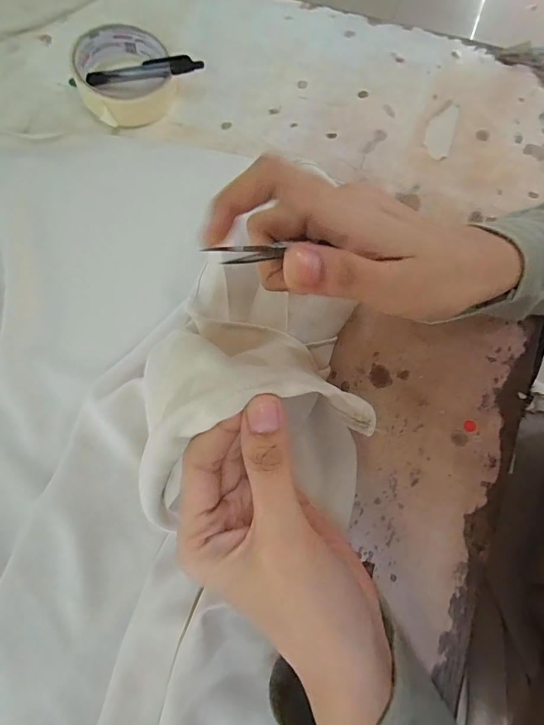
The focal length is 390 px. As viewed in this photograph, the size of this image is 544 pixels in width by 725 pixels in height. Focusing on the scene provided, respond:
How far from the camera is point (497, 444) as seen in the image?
266 millimetres

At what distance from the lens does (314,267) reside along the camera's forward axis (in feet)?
0.47

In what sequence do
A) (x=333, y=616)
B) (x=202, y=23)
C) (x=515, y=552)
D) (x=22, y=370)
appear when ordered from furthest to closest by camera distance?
(x=202, y=23) > (x=515, y=552) > (x=22, y=370) > (x=333, y=616)

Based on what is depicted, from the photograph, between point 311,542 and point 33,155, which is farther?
point 33,155

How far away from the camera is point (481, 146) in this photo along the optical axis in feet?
1.09

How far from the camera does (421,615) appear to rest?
240 millimetres

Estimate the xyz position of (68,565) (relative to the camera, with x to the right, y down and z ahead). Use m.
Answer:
(-0.124, 0.124, 0.235)

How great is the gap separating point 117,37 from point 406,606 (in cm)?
50.7

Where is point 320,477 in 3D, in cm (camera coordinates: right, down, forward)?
(3.1, 7.2, 24.3)

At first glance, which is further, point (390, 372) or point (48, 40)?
point (48, 40)

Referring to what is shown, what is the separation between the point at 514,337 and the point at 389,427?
0.12 m

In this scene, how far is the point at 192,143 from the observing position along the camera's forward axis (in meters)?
0.34

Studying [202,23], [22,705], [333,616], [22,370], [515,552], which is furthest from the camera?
[202,23]

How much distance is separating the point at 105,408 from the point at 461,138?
36.4 cm

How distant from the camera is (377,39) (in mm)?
368

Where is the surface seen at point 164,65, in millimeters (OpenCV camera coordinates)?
(-91, -252, 328)

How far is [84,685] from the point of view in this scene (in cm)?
21.7

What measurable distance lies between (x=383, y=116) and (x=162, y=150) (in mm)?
197

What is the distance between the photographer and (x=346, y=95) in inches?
13.83

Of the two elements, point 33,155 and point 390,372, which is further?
point 33,155

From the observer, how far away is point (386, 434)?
270 millimetres

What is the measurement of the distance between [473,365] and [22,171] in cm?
40.1
